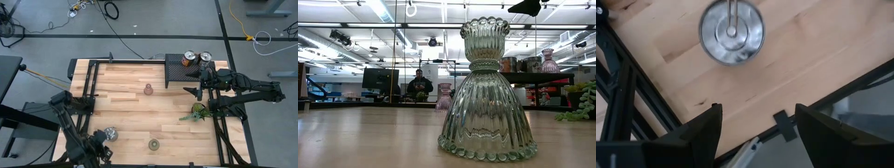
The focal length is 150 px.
Would the silver holder seen at [731, 31] be farther from the viewpoint than point [881, 74]? Return a boolean. -> false
How far does point [762, 122] lie from the point of view of this shot, in centimeters? No need to be exact. -> 29 cm
How far apart are the silver holder seen at [731, 31] and point [762, 122] in real space, point to point, in centimeters? No need to be exact. -> 19 cm
How far are point [607, 157] and point [693, 107] from each other, in centimeters? No need to be exact. -> 26 cm
Give the depth of point [693, 107] relative to the camera. Use centimeters. No need to be exact. -> 28 cm
How far is point [678, 99] from where the picture was taken, in centimeters? No need to be exact. -> 28 cm
Is point [805, 32] at less than 20 cm from the camera? Return a boolean. -> false
How far from the camera would you say point [753, 10] is, in centimeters? No need to be exact. -> 17 cm
